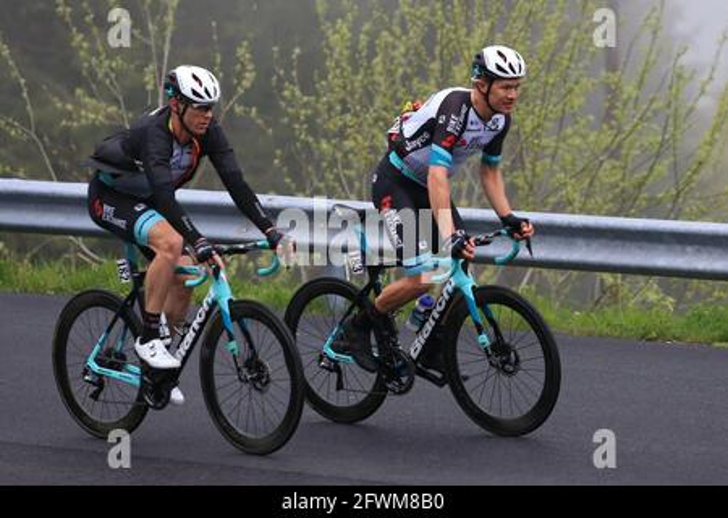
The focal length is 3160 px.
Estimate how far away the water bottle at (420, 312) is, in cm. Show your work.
Edge pixels: (430, 293), (411, 331)
True size ≈ 19.9 cm
Size in the image = √((430 − 411)² + (331 − 293)²) = 42 px
Depth = focal length × true size / size in the image = 3160 × 19.9 / 42 = 1497.2 cm
